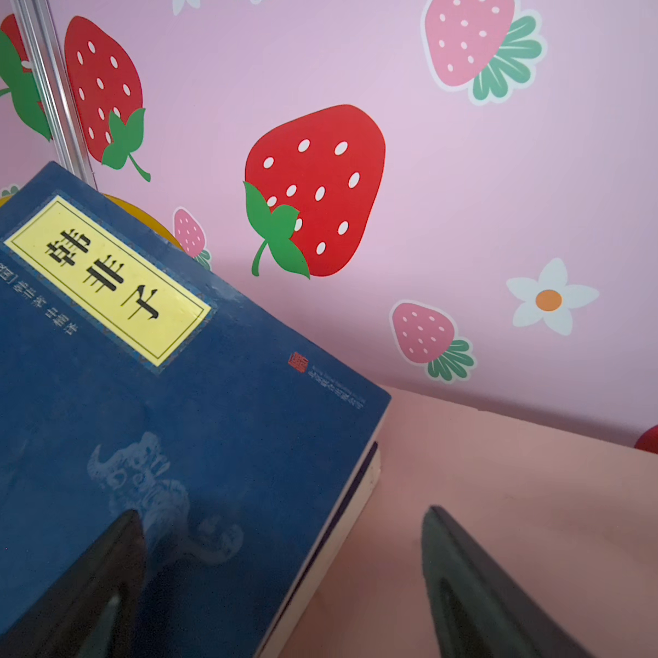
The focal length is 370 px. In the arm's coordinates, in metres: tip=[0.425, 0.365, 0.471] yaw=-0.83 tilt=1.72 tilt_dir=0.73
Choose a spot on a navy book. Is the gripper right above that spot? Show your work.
Navy book: at (107, 389)
Going straight down, the gripper lands at: (289, 614)
Offset right in the picture: about -0.059 m
Offset up in the picture: about 0.045 m
Picture right, in the arm's axes = (cos(yaw), sin(yaw)) = (cos(-0.83), sin(-0.83)) = (0.675, -0.738)
Picture up, in the arm's axes = (-sin(yaw), cos(yaw)) = (0.738, 0.675)
Move = offset right * picture right + offset up * picture up = -0.059 * (0.675, -0.738) + 0.045 * (0.738, 0.675) = (-0.007, 0.074) m
Goal = tip + move = (0.425, 0.365) + (-0.007, 0.074) = (0.418, 0.439) m
Distance to move = sqrt((-0.007)^2 + 0.074^2) = 0.074 m
Lined up (within 0.02 m)? 0.074 >= 0.02, so no
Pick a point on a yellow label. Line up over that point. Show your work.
Yellow label: at (129, 295)
Going straight down, the gripper lands at: (289, 614)
Offset right in the picture: about -0.056 m
Offset up in the picture: about 0.072 m
Picture right, in the arm's axes = (cos(yaw), sin(yaw)) = (cos(-0.83), sin(-0.83)) = (0.675, -0.738)
Picture up, in the arm's axes = (-sin(yaw), cos(yaw)) = (0.738, 0.675)
Move = offset right * picture right + offset up * picture up = -0.056 * (0.675, -0.738) + 0.072 * (0.738, 0.675) = (0.015, 0.090) m
Goal = tip + move = (0.425, 0.365) + (0.015, 0.090) = (0.440, 0.455) m
Distance to move = sqrt(0.015^2 + 0.090^2) = 0.091 m
Lined up to begin with (within 0.02 m)? 0.091 >= 0.02, so no
